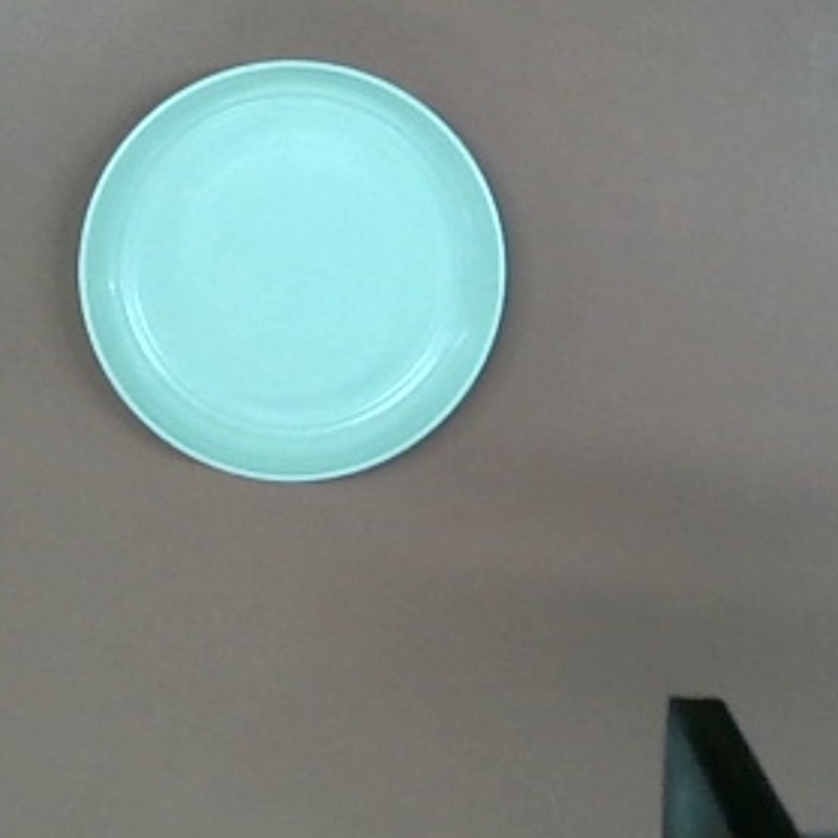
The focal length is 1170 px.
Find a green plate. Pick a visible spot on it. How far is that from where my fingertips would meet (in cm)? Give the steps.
Where the fingertips would meet: at (333, 722), depth: about 16.4 cm
Green plate: at (292, 262), depth: about 56.5 cm
Forward = object depth - fingertip depth = 56.5 - 16.4 = 40.1 cm
Right of the fingertips: about -4.6 cm
Down from the fingertips: about -7.7 cm
Distance = sqrt(forward^2 + right^2 + down^2) = sqrt(40.1^2 + (-4.6)^2 + (-7.7)^2) = 41.1 cm
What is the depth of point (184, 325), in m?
0.562
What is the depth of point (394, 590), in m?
0.594
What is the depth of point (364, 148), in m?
0.560
